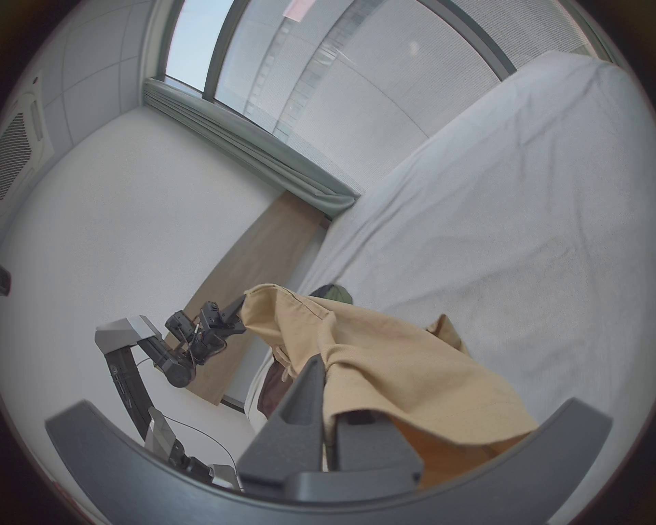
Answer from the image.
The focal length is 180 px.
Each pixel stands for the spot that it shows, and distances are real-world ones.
Question: Find the distance between the point at <320, 184> and the point at <334, 195>.
Answer: About 13.0 centimetres

Question: Is the point at <289, 238> at less than 60 centimetres from the camera? Write 1 for yes and 0 for no.
Answer: 0

Question: Could you check which is nearer to the camera, the point at <478, 170> or the point at <320, 184>?
Answer: The point at <478, 170>

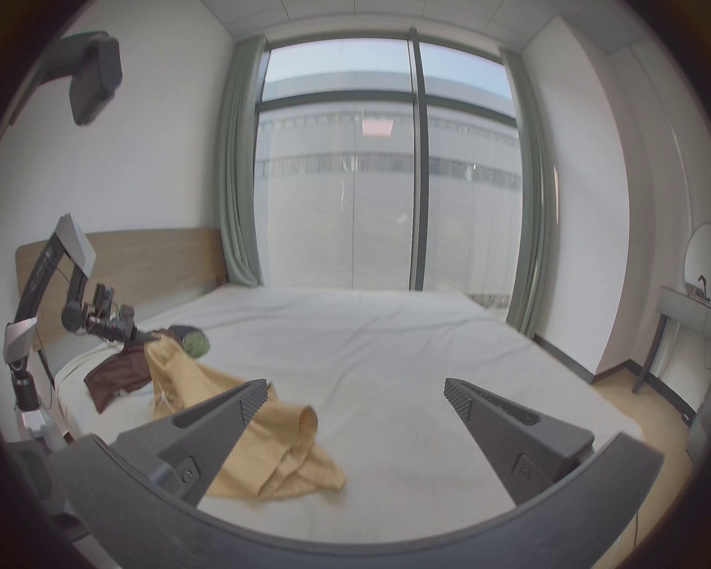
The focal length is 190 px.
Question: Find the distance between the point at <395, 211> and the point at <288, 167>.
Answer: About 97.8 centimetres

Question: Is the point at <472, 255> at less than 300 centimetres from the camera? Write 1 for yes and 0 for no.
Answer: 1

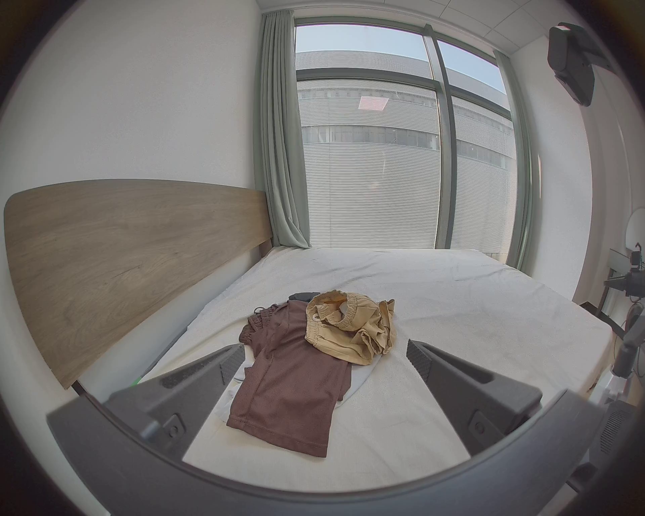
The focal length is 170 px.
Question: Find the distance between the point at <355, 237> and the point at <189, 252>.
Answer: About 131.7 centimetres

Question: Is the point at <460, 186> at less than 81 centimetres from the camera? Write 1 for yes and 0 for no.
Answer: 0

